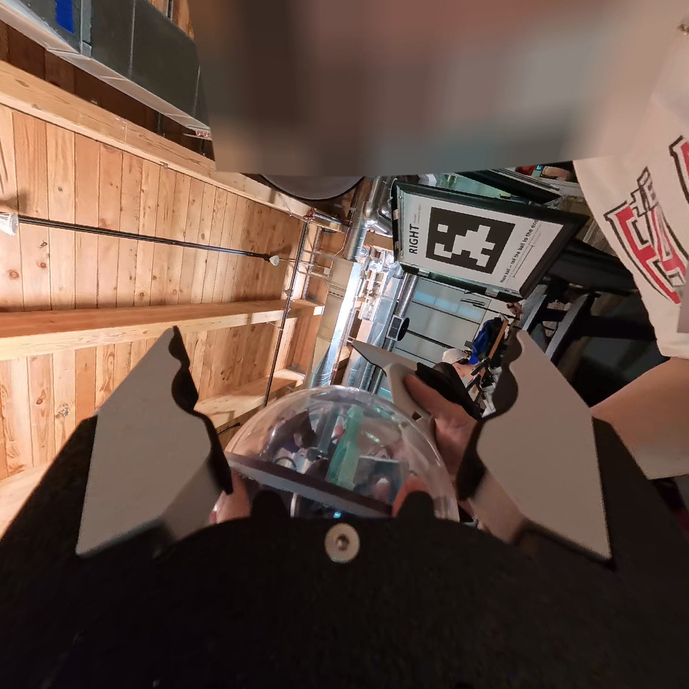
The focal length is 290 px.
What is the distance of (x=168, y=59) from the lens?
4.354 feet

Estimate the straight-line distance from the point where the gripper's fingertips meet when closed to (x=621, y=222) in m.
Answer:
0.26

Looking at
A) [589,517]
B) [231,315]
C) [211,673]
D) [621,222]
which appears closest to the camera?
[211,673]

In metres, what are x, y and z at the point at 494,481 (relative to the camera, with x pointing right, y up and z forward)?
(0.033, -0.030, 0.063)

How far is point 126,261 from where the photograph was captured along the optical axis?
2240mm

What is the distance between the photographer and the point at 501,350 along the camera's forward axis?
2.60 m

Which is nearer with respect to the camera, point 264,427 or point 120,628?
point 120,628

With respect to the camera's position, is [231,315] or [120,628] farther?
[231,315]

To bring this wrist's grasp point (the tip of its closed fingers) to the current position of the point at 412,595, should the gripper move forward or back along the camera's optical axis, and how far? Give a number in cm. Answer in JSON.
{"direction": "back", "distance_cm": 10.9}

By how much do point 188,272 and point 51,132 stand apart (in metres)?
1.23

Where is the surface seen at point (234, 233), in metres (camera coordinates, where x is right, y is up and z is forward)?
(-1.151, 1.162, 3.024)

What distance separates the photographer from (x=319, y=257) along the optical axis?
4538mm

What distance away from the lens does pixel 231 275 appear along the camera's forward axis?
126.73 inches

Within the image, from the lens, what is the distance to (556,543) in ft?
0.18

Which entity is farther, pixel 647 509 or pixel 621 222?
pixel 621 222

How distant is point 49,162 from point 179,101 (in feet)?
3.13

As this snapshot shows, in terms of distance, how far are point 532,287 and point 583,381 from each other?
0.75 meters

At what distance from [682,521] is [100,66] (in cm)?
217.9

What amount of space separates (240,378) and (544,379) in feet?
14.03

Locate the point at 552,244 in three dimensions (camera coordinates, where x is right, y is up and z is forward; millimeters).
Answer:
(362, 173, 503)

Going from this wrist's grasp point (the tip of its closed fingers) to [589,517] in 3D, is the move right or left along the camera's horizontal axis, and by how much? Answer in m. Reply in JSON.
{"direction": "right", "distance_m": 0.049}

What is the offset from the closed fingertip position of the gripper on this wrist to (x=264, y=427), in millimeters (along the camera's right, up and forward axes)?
(-45, -61, 9)

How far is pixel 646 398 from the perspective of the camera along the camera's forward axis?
0.834ft

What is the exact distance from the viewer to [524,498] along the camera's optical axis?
0.199ft

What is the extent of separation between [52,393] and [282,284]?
8.593 feet

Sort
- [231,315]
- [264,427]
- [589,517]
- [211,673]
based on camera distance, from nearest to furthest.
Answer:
[211,673]
[589,517]
[264,427]
[231,315]

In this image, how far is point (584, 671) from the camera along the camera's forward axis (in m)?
0.04
